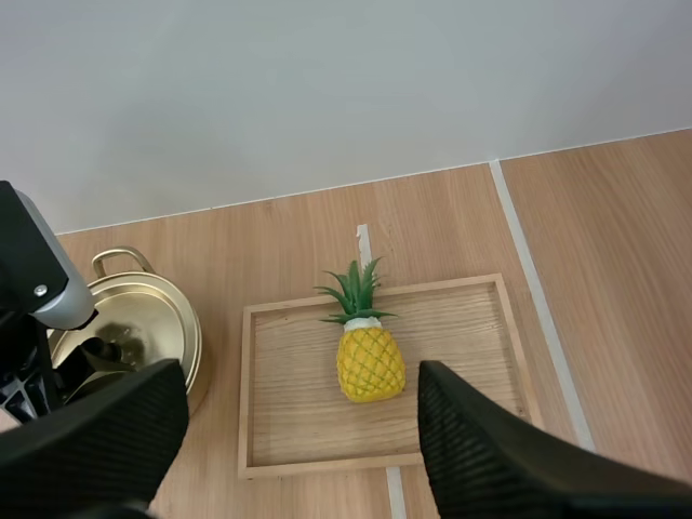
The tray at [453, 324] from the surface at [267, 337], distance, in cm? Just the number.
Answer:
18.6
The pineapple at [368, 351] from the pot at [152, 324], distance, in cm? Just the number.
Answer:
20.0
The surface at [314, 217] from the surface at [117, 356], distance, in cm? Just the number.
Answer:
24.8
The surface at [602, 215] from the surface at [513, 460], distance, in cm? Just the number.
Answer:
45.1
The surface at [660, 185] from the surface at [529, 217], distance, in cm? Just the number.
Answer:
14.1
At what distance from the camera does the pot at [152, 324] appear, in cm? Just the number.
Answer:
38.4
